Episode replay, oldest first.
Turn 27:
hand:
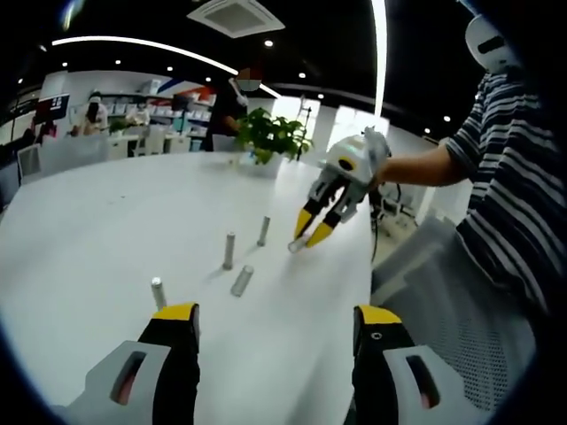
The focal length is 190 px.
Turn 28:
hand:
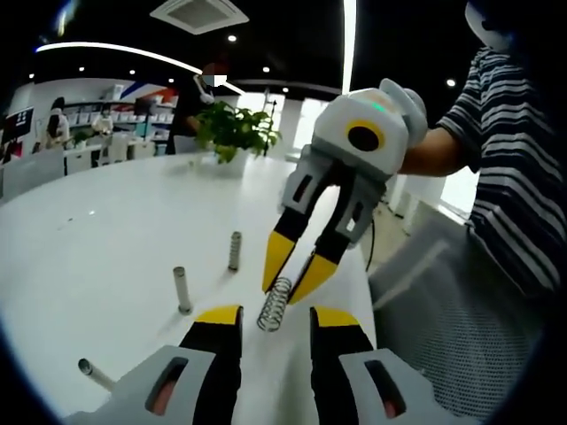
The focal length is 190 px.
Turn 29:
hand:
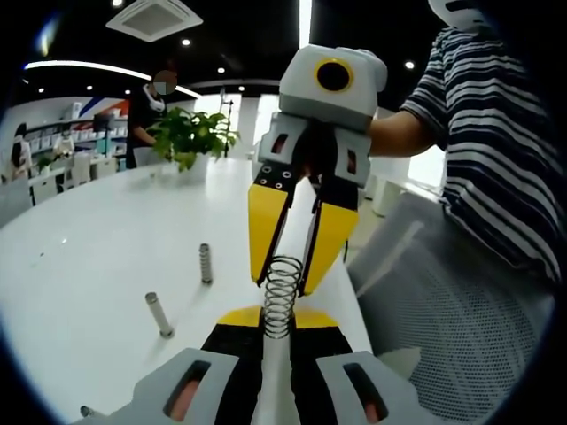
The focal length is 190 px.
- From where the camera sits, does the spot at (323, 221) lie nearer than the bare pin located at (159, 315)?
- yes
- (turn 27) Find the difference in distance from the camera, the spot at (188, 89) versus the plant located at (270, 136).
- Roughly 287.6 cm.
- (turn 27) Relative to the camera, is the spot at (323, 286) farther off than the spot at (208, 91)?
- no
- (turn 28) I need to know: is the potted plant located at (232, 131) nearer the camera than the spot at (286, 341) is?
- no
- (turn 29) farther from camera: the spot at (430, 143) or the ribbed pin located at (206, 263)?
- The more distant is the spot at (430, 143).
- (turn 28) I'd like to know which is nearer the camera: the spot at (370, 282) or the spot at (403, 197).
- The spot at (370, 282) is closer to the camera.
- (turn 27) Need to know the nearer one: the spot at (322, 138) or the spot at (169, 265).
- The closer one is the spot at (169, 265).
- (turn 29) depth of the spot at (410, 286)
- Around 19.5 cm.
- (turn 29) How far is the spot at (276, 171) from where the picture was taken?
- It's about 10.7 cm away.
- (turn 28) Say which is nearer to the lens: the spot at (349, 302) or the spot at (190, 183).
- It's the spot at (349, 302).
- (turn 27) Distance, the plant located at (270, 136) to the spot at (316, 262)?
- Around 66.4 cm.
